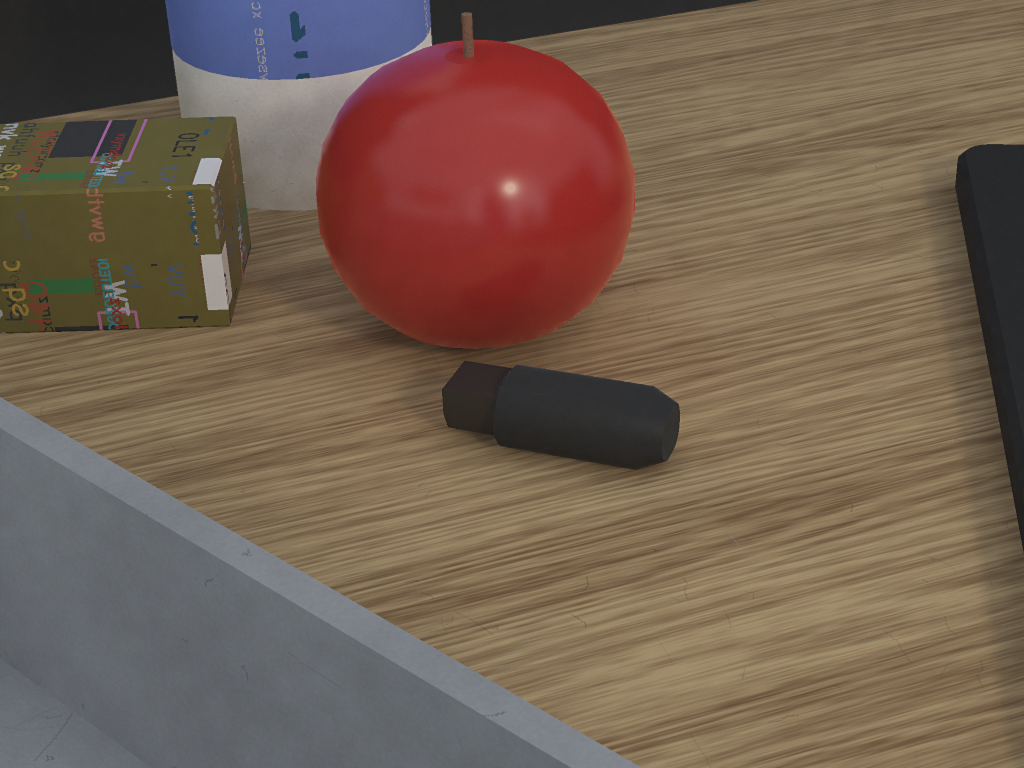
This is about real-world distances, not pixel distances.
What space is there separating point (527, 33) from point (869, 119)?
0.190 metres

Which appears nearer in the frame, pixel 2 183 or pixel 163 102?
pixel 2 183

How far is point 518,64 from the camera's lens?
44.3 centimetres

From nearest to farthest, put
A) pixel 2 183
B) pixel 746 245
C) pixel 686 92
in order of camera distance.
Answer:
pixel 2 183 < pixel 746 245 < pixel 686 92

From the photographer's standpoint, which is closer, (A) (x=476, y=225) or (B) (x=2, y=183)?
(A) (x=476, y=225)

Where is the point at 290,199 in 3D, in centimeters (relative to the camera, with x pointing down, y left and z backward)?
(-5.3, 6.4, -54.2)

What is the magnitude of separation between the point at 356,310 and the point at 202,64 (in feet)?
0.308

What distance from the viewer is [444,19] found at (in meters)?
0.720

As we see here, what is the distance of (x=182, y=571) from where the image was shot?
0.983ft

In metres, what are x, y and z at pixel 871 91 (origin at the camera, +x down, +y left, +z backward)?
(-0.094, -0.115, -0.605)

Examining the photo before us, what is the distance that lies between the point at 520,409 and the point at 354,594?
0.061 metres

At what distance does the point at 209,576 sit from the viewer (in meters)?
0.294

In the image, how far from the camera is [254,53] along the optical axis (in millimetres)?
521

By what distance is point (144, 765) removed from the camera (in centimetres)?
33.9

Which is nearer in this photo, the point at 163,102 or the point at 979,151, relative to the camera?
the point at 979,151

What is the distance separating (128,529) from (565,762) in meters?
0.095

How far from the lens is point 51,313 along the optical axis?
0.482 meters

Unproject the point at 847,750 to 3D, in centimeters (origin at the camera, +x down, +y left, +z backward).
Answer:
(6.6, -6.0, -34.0)

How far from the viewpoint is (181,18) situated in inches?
20.87

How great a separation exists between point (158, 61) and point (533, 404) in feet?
1.067

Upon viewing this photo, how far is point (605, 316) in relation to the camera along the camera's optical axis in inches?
19.00

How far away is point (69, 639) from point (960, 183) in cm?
29.2

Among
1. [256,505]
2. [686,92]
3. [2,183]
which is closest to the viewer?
[256,505]
